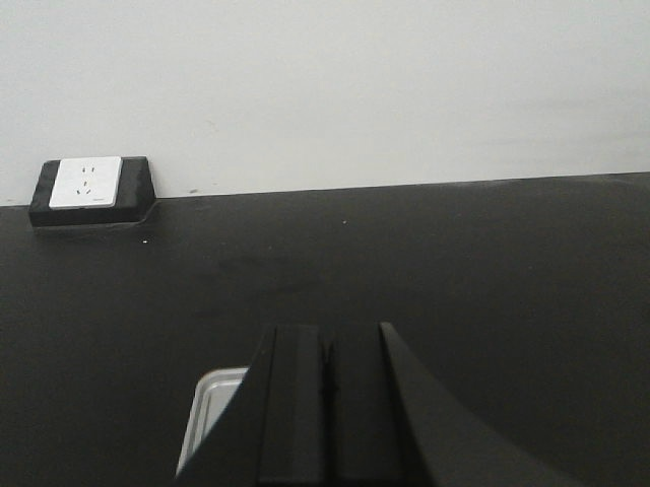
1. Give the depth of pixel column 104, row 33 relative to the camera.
68.2 cm, roughly.
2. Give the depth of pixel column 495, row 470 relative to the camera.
6.5 cm, roughly.
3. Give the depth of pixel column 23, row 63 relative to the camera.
69.2 cm, roughly.
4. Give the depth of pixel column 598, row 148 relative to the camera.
78.8 cm, roughly.
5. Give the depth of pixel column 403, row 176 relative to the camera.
79.0 cm, roughly.
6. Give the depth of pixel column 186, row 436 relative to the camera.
35.5 cm, roughly.
